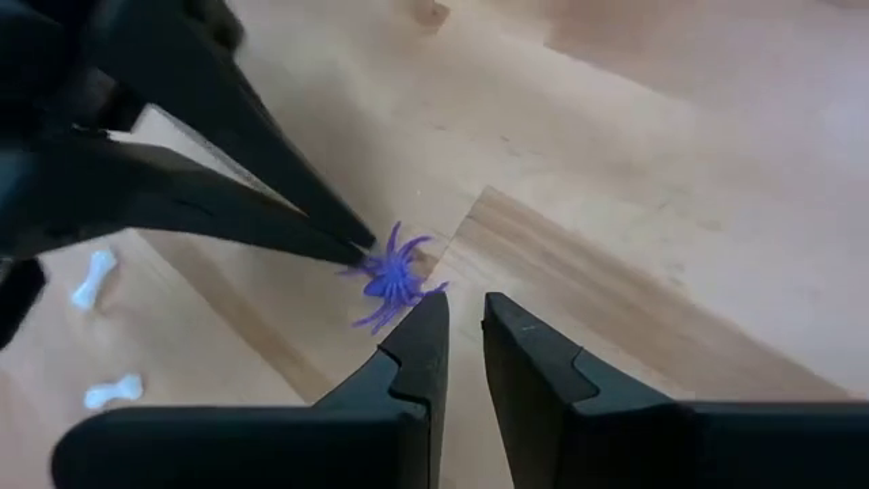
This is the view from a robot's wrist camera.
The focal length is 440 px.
Input: Rotate the picture 270 degrees clockwise. Does the white bone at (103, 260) end up above or below the spider?
(A) above
(B) below
Output: B
Input: If an outpainting tool extended the scene outward past the white bone, away from the spider, which border would grow, left or right?
(A) right
(B) left
Output: B
